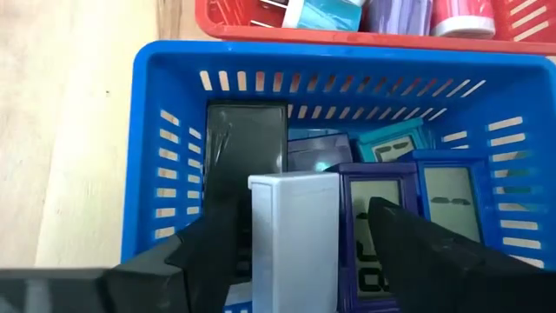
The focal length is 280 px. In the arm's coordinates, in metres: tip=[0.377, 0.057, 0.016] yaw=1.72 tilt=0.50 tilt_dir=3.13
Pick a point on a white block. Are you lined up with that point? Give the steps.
White block: pixel (301, 270)
Spot straight below the gripper: (306, 208)
Gap right in the picture ≈ -0.005 m
Gap up in the picture ≈ -0.018 m
Picture right, in the arm's axes = (cos(yaw), sin(yaw)) = (cos(1.72), sin(1.72)) = (-0.149, 0.989)
Picture up, in the arm's axes = (-sin(yaw), cos(yaw)) = (-0.989, -0.149)
Move = gap right × picture right + gap up × picture up = -0.005 × (-0.149, 0.989) + (-0.018) × (-0.989, -0.149) = (0.019, -0.002) m
Goal = tip + move = (0.377, 0.057) + (0.019, -0.002) = (0.396, 0.055) m
Distance to move = √(0.019² + (-0.002)²) = 0.019 m
Lined up (within 0.02 m)? 0.019 < 0.02, so yes
